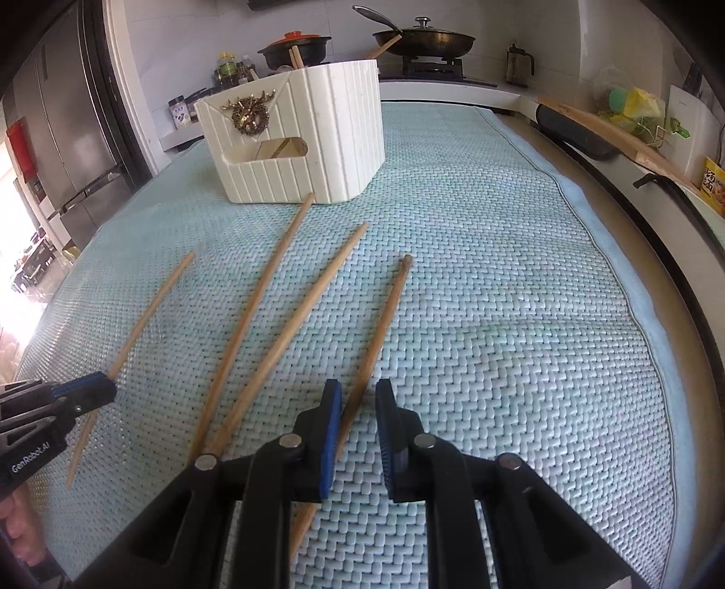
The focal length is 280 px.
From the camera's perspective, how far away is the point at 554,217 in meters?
0.203

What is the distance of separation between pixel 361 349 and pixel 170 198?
401 mm

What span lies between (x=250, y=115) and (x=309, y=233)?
0.385 ft

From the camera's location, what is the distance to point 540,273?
16.4 centimetres

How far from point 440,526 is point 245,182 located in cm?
29.3

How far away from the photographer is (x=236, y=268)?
0.196 m

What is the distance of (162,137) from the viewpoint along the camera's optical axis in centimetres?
59.2

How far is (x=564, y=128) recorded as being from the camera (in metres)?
0.298

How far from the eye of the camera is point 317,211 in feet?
0.778

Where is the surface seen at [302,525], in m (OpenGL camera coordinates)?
(-0.024, -0.089, -0.091)

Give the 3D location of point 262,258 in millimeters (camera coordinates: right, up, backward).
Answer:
(-73, 42, -199)

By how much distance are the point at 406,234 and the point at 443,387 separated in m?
0.118

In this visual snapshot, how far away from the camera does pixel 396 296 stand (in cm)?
16.3

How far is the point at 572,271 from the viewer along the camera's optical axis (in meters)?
0.161

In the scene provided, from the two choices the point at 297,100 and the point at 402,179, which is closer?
the point at 297,100

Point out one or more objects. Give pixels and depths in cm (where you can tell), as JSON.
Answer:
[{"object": "held chopstick", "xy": [150, 312], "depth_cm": 18.2}, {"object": "holder", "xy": [295, 135], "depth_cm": 18.6}, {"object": "fridge", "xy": [68, 113]}, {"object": "pan", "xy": [426, 41]}, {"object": "pot", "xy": [312, 51]}]

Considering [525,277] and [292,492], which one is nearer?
[292,492]
